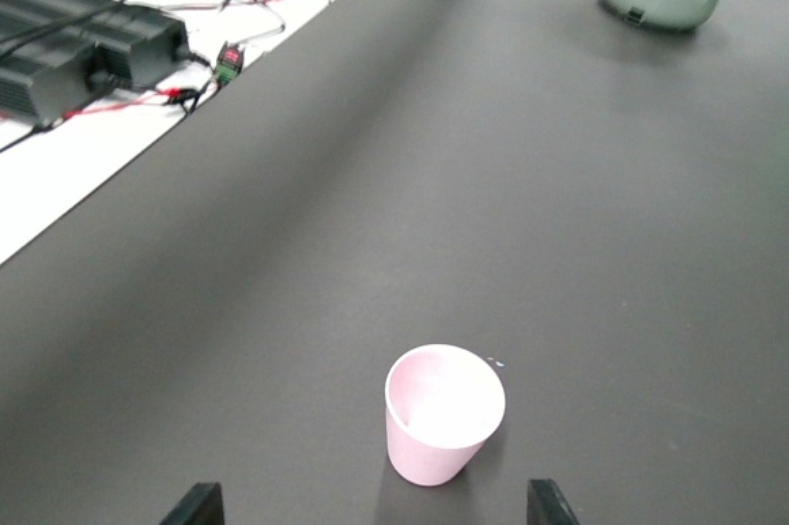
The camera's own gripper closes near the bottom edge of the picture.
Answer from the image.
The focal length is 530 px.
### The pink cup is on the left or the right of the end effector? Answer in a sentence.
To line up with the pink cup, the gripper must shift right.

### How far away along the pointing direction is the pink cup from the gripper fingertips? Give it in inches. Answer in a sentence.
Along the gripper's pointing direction, the pink cup lies ahead of the fingertips by 8.5 inches.

